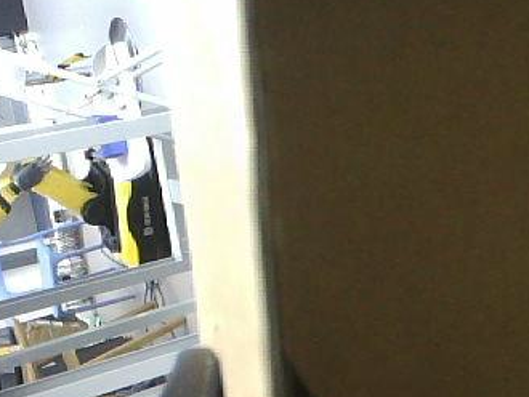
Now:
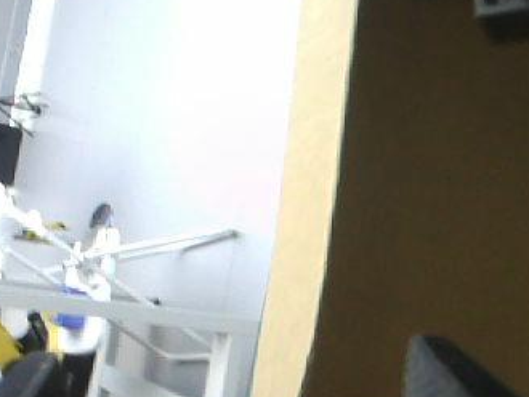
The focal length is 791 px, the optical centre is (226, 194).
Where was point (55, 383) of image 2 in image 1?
on the gripper
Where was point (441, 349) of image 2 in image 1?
on the gripper
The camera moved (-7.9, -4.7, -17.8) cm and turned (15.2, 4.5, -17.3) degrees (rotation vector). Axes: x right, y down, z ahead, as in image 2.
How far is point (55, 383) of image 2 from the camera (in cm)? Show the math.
In image 1: it moves with the camera, so can't triangulate
Depth by eye ≈ 10.9 cm
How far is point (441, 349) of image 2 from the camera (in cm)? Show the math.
In image 1: it moves with the camera, so can't triangulate
Depth by eye ≈ 11.1 cm
